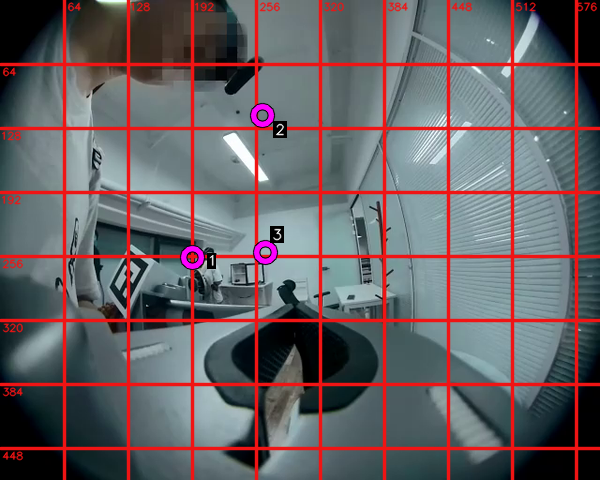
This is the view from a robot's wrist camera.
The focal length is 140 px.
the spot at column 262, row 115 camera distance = 1.80 meters
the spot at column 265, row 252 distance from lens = 3.50 meters
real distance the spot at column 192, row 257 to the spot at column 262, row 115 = 3.16 meters
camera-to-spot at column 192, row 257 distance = 2.72 meters
